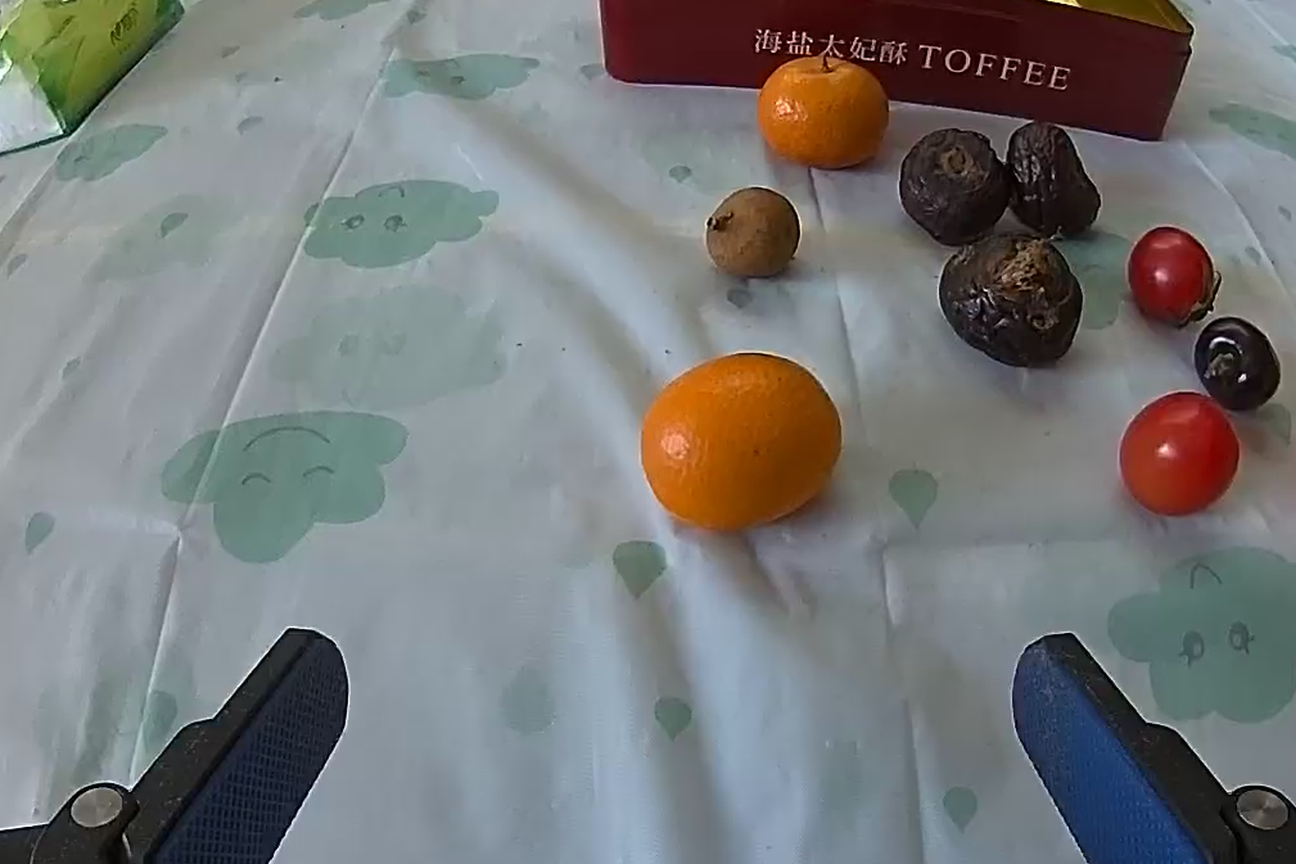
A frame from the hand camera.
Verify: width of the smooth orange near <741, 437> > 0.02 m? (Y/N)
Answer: Y.
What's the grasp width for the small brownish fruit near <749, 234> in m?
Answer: 0.025 m.
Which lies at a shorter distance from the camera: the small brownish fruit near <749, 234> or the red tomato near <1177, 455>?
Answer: The red tomato.
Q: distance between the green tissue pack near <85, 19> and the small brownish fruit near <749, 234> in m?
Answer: 0.391 m.
